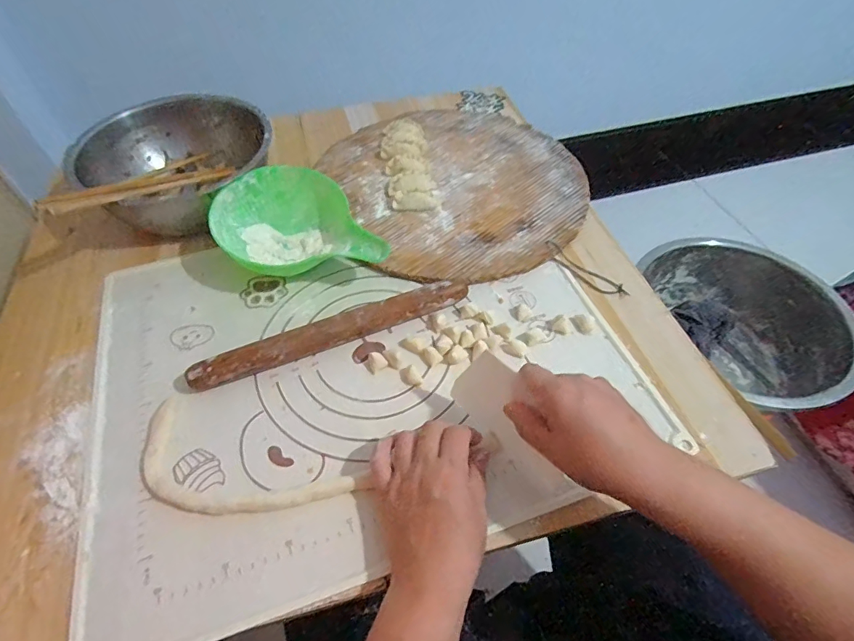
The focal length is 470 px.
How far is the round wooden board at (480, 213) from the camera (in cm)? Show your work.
Opposite edges: (314, 168), (584, 169)
True span ≈ 35.8 cm
Apparent span = √((584 - 314)² + (169 - 168)²) = 270 px
Distance from the camera = focal length × true span / apparent span = 470 × 35.8 / 270 = 62.3 cm
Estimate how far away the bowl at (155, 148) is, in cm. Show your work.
Opposite edges: (63, 157), (268, 157)
True span ≈ 24.7 cm
Apparent span = 268 - 63 = 205 px
Distance from the camera = focal length × true span / apparent span = 470 × 24.7 / 205 = 56.6 cm
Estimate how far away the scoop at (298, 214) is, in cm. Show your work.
Opposite edges: (208, 213), (389, 251)
True span ≈ 20.9 cm
Apparent span = √((389 - 208)² + (251 - 213)²) = 185 px
Distance from the camera = focal length × true span / apparent span = 470 × 20.9 / 185 = 53.1 cm
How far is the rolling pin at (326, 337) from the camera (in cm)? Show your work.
Opposite edges: (185, 382), (467, 285)
True span ≈ 29.3 cm
Apparent span = √((467 - 185)² + (382 - 285)²) = 298 px
Distance from the camera = focal length × true span / apparent span = 470 × 29.3 / 298 = 46.2 cm
